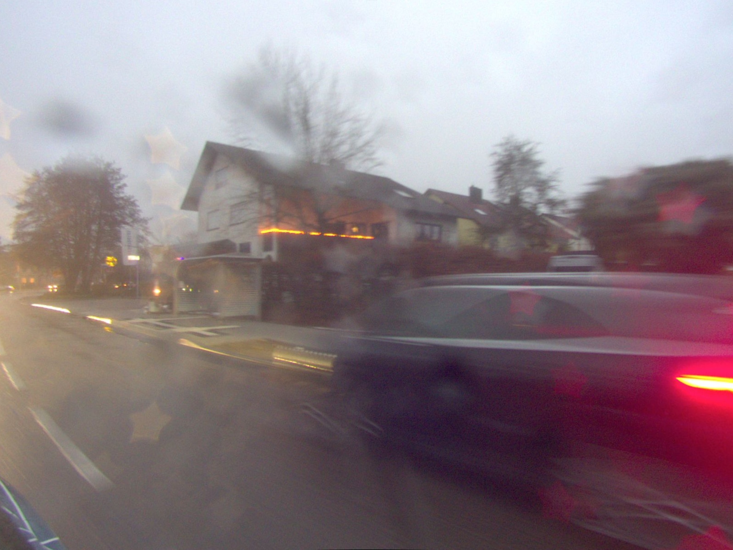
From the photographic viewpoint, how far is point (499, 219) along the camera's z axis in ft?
87.9

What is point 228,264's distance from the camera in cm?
1965

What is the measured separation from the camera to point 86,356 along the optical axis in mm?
9703

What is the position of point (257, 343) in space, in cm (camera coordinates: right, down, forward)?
(-272, 166, 1148)

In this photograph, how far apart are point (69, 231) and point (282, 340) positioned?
152 feet

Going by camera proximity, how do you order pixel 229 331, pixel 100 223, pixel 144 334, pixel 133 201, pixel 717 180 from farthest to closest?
pixel 133 201, pixel 100 223, pixel 144 334, pixel 229 331, pixel 717 180

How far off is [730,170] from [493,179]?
59.4ft

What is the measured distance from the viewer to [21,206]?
56581mm

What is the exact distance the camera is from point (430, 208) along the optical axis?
3368 centimetres

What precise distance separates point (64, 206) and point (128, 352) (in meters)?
46.9

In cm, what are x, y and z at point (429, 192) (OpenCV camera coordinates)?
(625, -790, 4465)

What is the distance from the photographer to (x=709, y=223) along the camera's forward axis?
905 centimetres

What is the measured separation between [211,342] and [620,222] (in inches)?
387

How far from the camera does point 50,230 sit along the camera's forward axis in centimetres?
5295

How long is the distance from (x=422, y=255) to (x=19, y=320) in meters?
18.2

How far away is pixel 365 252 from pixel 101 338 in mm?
8326

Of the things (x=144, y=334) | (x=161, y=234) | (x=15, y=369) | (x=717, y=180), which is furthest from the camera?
(x=161, y=234)

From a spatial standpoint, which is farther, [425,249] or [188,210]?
[188,210]

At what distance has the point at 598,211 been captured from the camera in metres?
9.53

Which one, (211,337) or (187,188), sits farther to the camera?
(187,188)

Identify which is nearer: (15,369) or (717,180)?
(15,369)

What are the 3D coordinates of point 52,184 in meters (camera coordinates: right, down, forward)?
(-33.27, -9.31, 49.15)

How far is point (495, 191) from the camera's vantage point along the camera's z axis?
29656 mm
